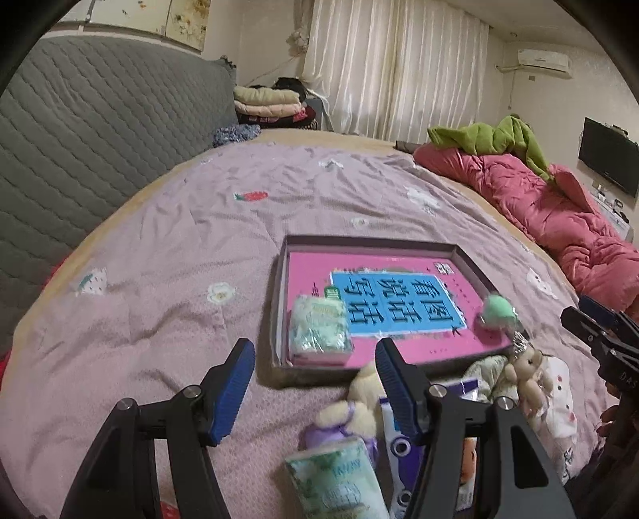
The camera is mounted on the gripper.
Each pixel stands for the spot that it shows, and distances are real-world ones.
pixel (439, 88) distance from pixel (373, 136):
1.11 m
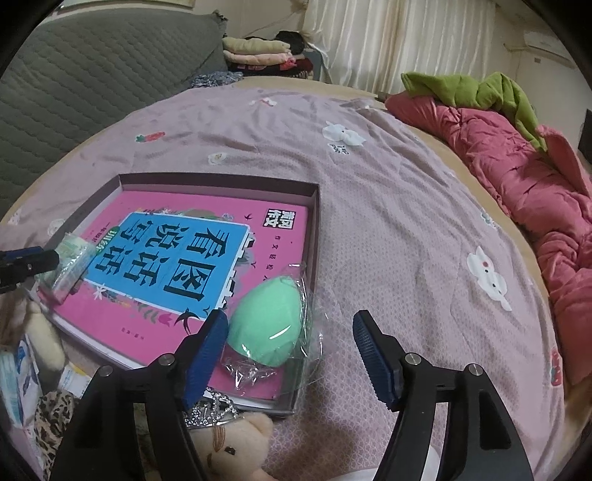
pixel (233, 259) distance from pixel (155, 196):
0.17 m
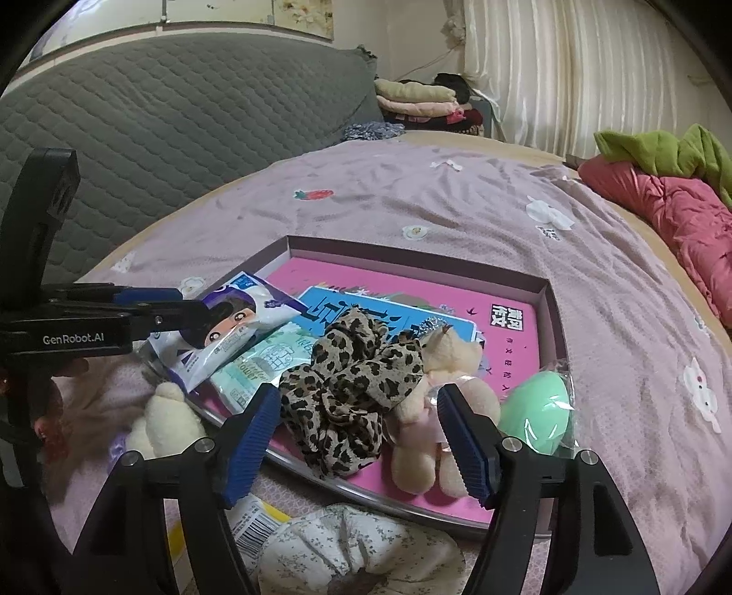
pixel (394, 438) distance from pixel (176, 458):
0.11 m
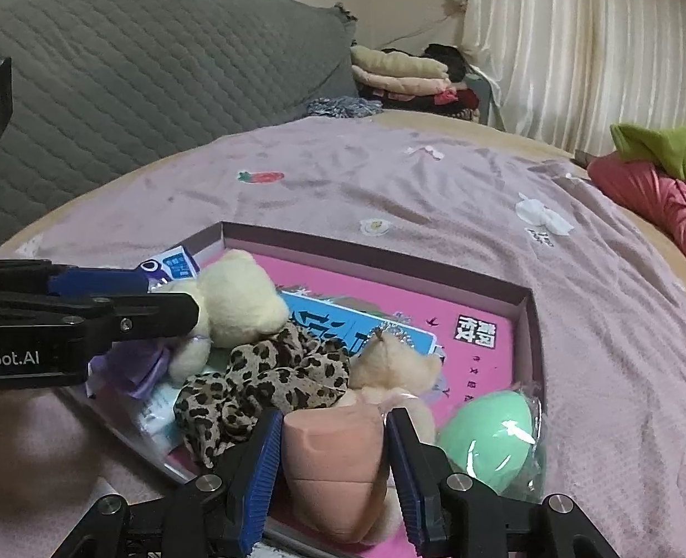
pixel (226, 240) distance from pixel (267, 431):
0.28 m
